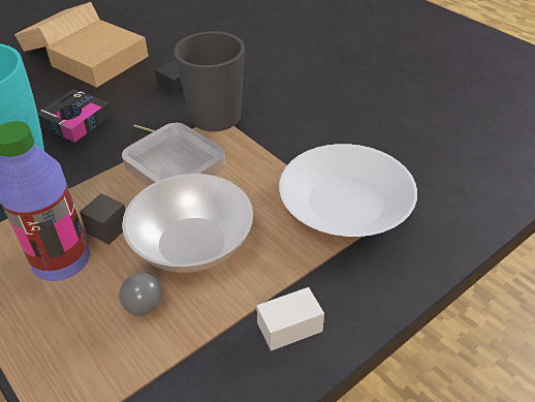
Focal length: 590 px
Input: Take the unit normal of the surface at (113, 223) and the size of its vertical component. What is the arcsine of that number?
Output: 0°
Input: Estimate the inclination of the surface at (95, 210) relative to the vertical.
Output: 90°
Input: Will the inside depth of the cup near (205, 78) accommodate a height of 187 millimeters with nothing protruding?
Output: nope
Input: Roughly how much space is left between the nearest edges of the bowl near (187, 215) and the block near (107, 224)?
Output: 13 millimeters
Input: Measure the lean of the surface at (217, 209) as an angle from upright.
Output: 45°
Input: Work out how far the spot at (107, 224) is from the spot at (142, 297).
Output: 106 millimeters
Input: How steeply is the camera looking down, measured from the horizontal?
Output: 44°
